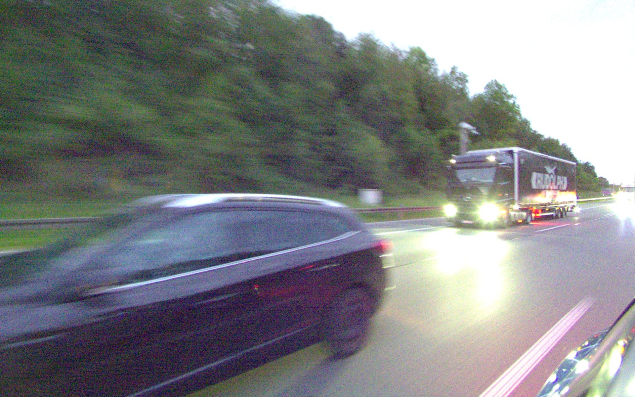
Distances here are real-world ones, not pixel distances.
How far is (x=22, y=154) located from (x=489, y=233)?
2330 cm

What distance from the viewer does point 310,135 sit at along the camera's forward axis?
3294cm

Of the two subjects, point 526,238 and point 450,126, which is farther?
point 450,126

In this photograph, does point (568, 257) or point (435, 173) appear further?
point (435, 173)

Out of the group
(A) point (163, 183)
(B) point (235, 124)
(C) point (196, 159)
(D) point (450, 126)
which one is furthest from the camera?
(D) point (450, 126)

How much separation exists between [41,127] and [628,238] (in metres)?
25.5

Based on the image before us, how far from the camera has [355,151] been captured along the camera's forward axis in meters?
30.0

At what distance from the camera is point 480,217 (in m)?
15.7

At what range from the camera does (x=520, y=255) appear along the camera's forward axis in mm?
8329

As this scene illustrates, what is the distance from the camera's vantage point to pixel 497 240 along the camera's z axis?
11.3 m

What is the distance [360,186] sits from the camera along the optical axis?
30.7 meters

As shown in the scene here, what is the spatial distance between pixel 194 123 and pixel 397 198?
1712 centimetres

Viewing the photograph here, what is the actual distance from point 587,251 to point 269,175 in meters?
20.7

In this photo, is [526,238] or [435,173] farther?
[435,173]

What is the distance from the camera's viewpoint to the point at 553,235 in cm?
1247

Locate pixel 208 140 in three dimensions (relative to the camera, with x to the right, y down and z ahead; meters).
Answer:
(-6.70, -3.34, 20.92)

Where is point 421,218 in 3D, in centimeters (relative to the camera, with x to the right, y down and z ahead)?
(701, 151, 2130)

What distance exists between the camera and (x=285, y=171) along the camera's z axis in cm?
2909

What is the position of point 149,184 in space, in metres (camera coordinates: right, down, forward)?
(-10.08, -0.62, 20.25)

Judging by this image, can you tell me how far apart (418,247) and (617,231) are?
10.6m

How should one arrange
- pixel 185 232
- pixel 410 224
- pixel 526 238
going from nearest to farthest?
pixel 185 232
pixel 526 238
pixel 410 224

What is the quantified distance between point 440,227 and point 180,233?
1477 centimetres

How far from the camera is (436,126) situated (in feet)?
197
